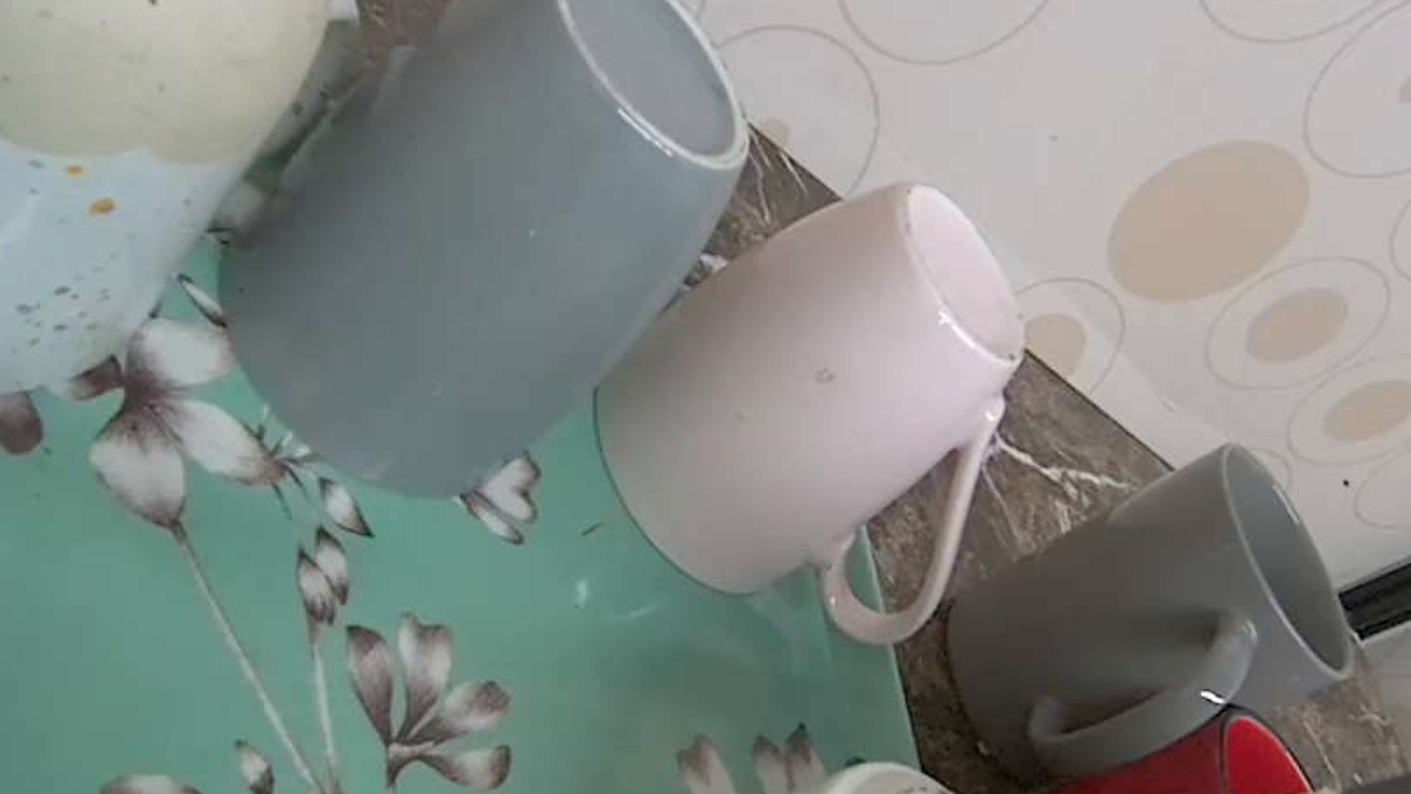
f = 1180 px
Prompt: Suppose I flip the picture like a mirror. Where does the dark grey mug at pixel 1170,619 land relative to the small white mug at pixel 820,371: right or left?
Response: left

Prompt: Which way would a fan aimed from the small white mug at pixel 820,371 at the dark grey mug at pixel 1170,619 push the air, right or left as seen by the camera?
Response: right

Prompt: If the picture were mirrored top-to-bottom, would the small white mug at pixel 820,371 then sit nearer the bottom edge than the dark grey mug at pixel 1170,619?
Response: yes

